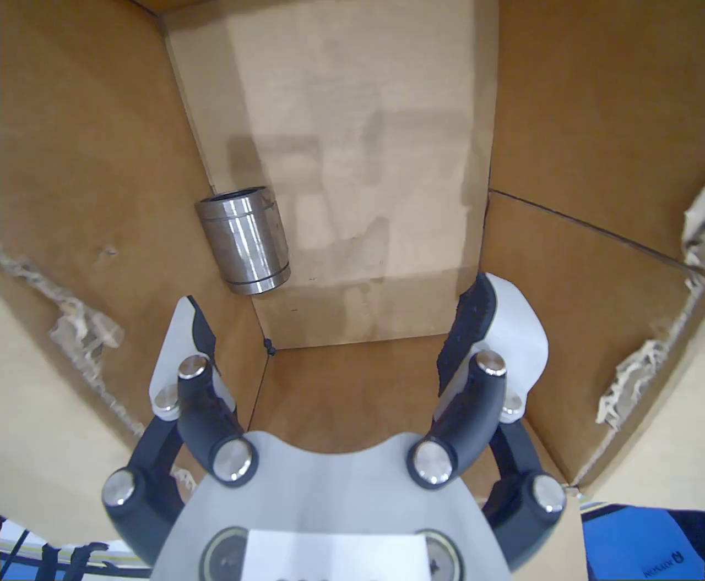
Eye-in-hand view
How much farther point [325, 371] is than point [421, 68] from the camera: 0.087 m.
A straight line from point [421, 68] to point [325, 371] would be 0.258 m long.
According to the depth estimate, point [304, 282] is 0.246 m from the camera.
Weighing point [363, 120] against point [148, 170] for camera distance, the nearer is point [148, 170].
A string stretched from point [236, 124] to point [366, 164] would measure 0.098 m.
